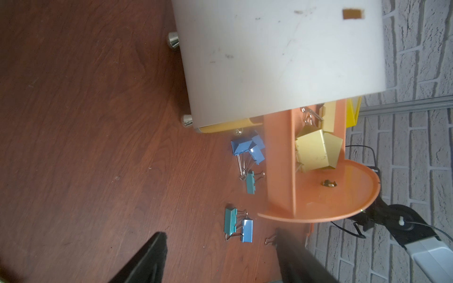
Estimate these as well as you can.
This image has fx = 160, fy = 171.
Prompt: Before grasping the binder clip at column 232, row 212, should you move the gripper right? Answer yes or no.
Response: Yes.

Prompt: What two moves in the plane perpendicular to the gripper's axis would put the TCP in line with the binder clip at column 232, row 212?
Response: Right: 0.019 meters and down: 0.199 meters.

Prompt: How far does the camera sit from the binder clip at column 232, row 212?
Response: 0.353 meters.

